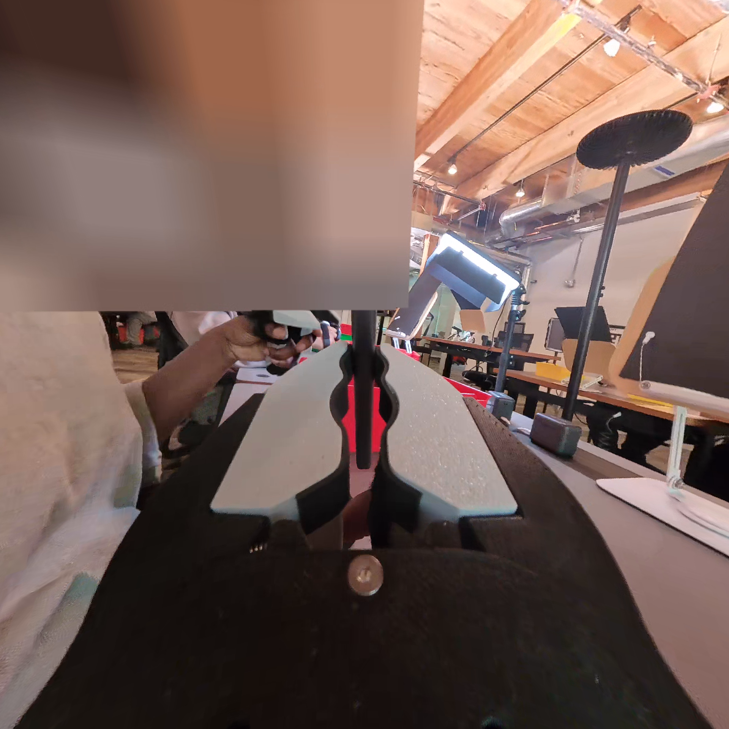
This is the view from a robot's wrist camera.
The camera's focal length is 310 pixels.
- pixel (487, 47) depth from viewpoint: 2.705 m
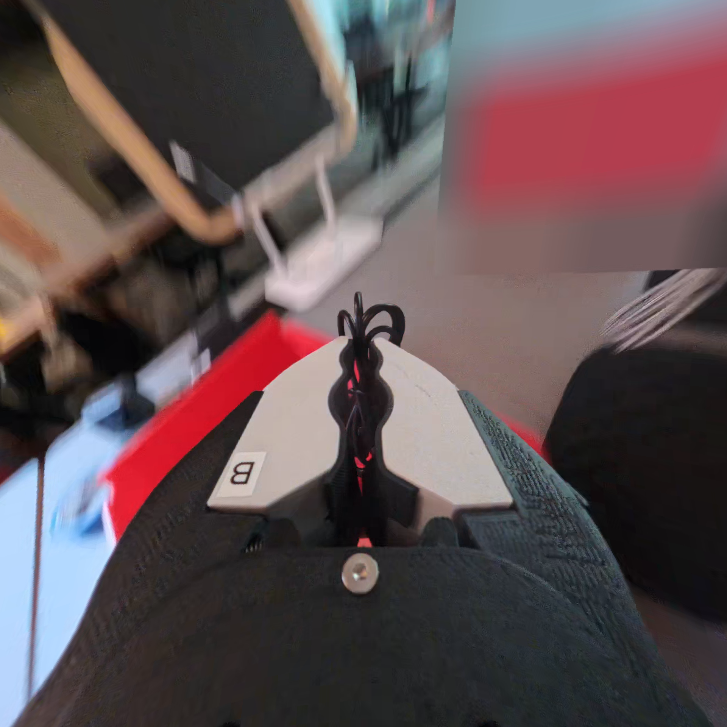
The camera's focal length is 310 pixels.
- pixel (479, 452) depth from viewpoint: 0.075 m
